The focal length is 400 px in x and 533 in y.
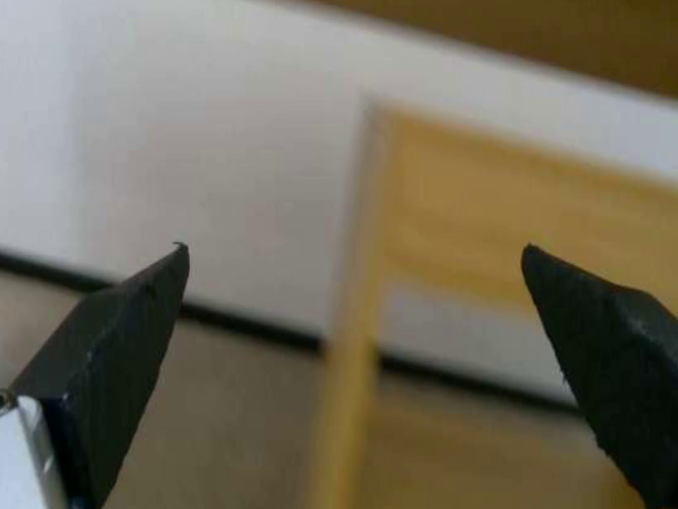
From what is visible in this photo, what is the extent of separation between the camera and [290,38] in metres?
0.765

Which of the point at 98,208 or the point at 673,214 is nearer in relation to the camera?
the point at 673,214

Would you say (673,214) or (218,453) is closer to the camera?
(673,214)

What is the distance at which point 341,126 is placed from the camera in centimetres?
82.1

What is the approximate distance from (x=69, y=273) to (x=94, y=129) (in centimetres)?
26.9

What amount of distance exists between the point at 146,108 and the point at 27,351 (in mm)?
410

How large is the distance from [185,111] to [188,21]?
0.416ft

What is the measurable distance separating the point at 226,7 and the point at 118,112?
274mm

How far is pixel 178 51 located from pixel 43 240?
0.456m

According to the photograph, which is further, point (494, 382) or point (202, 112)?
point (494, 382)

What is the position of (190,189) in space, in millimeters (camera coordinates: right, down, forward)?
(-320, -104, 845)

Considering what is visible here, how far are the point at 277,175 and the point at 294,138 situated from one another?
70 mm

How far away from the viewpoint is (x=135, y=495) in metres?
0.558

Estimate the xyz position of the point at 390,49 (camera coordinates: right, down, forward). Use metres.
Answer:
(0.096, -0.292, 0.767)

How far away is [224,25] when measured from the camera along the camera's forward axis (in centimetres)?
75.3

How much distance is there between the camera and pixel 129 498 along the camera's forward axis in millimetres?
554

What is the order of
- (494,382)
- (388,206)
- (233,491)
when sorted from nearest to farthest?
1. (388,206)
2. (233,491)
3. (494,382)

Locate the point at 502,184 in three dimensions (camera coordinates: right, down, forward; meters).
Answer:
(0.109, -0.036, 0.273)

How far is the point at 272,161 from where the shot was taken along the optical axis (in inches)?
32.92

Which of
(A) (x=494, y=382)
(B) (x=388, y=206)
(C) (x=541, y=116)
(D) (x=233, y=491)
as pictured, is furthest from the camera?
(A) (x=494, y=382)

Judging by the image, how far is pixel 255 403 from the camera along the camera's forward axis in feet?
2.528

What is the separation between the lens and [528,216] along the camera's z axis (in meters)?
0.280

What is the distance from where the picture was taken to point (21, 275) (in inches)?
34.05
